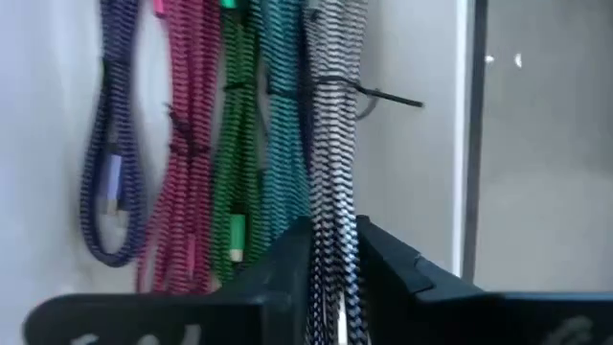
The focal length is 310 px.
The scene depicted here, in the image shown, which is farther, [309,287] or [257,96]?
[257,96]

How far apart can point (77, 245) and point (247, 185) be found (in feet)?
0.28

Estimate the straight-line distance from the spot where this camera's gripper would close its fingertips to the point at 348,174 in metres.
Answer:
0.03

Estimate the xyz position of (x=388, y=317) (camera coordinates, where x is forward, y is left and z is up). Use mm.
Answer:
(74, -20, -34)

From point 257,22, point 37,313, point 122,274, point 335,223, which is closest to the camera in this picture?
point 37,313

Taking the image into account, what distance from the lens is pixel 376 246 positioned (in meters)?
0.08

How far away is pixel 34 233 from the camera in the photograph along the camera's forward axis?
138 millimetres

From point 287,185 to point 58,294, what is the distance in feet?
0.40

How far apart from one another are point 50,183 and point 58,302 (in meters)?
0.13

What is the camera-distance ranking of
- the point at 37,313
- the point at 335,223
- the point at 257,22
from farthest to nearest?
the point at 257,22 > the point at 335,223 > the point at 37,313

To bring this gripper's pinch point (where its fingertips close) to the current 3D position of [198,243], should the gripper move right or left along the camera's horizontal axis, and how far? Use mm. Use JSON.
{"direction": "left", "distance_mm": 56}

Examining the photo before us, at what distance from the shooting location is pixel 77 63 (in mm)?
134

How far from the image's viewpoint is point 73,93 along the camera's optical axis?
0.14m

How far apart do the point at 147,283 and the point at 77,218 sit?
0.04 meters

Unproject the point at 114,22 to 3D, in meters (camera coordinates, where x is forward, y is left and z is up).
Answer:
(0.126, 0.078, 0.062)

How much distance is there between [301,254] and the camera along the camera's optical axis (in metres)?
0.08

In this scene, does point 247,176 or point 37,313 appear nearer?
point 37,313

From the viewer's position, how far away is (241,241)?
13.2 cm

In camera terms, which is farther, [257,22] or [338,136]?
[257,22]

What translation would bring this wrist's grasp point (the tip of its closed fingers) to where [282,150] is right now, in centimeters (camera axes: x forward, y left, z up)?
(1.1, 1.9, 2.7)

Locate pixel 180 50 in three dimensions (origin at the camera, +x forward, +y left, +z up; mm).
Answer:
(127, 51, 51)

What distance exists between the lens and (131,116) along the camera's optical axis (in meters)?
0.13

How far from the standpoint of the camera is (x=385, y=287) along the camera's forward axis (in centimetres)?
7.5

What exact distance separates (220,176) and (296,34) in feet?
0.21

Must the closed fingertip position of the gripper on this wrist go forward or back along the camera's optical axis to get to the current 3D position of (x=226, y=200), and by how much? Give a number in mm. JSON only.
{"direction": "forward", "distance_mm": 24}

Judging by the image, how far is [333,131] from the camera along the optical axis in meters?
0.09

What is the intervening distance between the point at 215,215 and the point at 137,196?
0.03m
